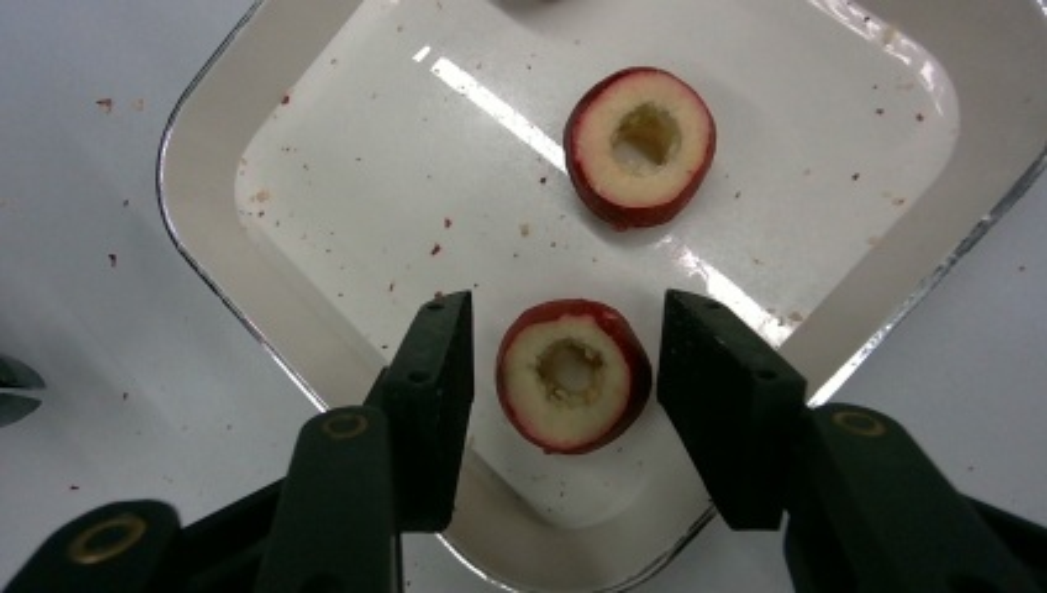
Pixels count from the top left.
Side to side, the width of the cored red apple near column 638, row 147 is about 1.1 inches.
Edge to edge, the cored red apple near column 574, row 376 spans 1.1 inches.
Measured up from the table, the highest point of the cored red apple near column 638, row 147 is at 1.0 inches.
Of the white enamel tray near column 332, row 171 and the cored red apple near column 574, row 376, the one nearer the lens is the cored red apple.
